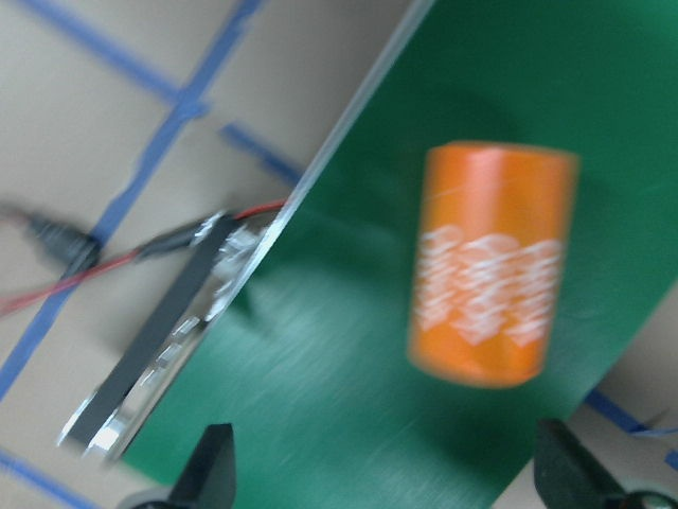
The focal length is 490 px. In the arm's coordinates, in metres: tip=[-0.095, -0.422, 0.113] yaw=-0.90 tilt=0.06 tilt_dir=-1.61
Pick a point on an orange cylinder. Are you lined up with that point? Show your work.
Orange cylinder: pixel (498, 200)
Spot straight below the gripper: (366, 374)
Offset right in the picture ≈ 0.046 m
Offset up in the picture ≈ 0.073 m
Picture right, in the arm's axes = (cos(yaw), sin(yaw)) = (cos(-0.90), sin(-0.90)) = (0.622, -0.783)
Picture up, in the arm's axes = (-sin(yaw), cos(yaw)) = (0.783, 0.622)
Move = offset right × picture right + offset up × picture up = 0.046 × (0.622, -0.783) + 0.073 × (0.783, 0.622) = (0.086, 0.009) m
New position = tip + move = (-0.095, -0.422) + (0.086, 0.009) = (-0.009, -0.413) m
Length of the move = √(0.086² + 0.009²) = 0.086 m
Lined up (within 0.02 m)? 0.086 ≥ 0.02, so no
